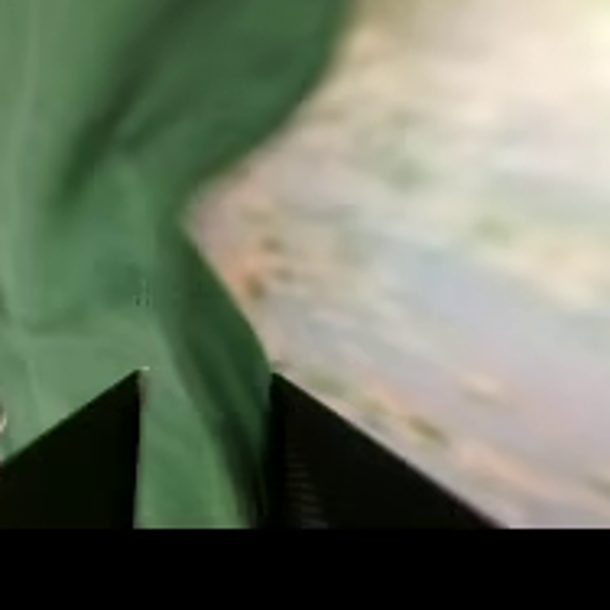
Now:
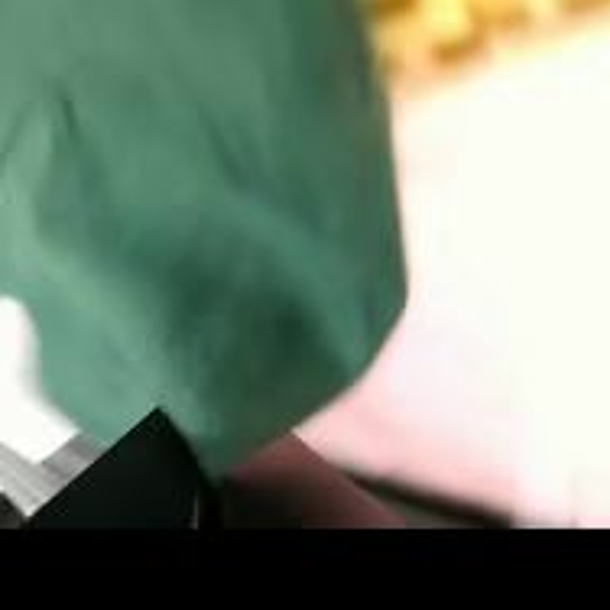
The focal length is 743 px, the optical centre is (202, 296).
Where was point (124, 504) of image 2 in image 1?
on the gripper
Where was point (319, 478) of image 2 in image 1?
on the gripper
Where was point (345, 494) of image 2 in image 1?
on the gripper
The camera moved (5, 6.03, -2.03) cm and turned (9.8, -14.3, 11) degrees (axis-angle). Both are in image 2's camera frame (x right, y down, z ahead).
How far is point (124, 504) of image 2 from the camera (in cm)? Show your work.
In image 1: it moves with the camera, so can't triangulate
Depth ≈ 12.9 cm
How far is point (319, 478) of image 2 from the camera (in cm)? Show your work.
In image 1: it moves with the camera, so can't triangulate
Depth ≈ 14.0 cm
